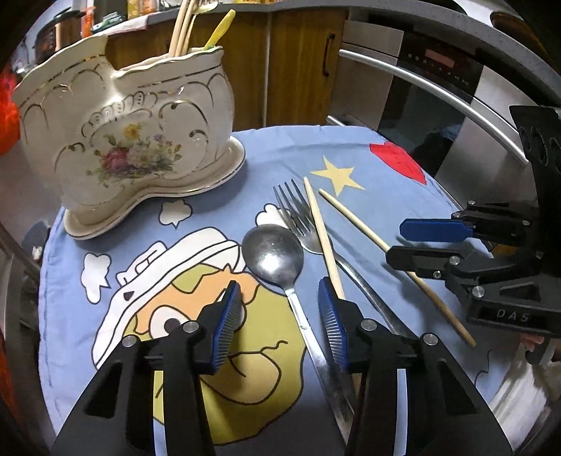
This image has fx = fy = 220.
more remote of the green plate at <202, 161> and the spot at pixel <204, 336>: Green plate not visible.
camera range to the white flowered ceramic double holder at <133, 133>: 0.101 m.
estimated depth of the metal spoon at <274, 253>: 0.143 m.
d(the spot at pixel <276, 118>, the fork at <298, 218>): 0.913 m.
blue cartoon cloth in view: Yes.
